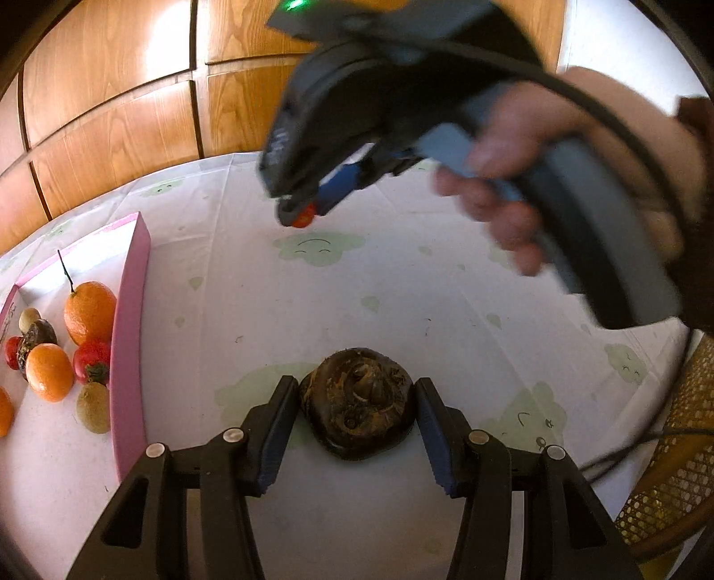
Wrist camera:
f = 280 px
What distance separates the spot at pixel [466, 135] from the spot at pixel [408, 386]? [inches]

Roughly 3.7 inches.

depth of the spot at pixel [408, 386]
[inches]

Roughly 4.3 inches.

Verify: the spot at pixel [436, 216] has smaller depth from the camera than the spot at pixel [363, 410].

No.

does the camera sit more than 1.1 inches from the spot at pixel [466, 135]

Yes.

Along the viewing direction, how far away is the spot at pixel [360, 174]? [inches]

Roughly 6.2 inches.

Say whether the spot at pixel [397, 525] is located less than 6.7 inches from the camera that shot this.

Yes.

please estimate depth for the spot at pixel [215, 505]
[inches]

Roughly 1.8 inches.

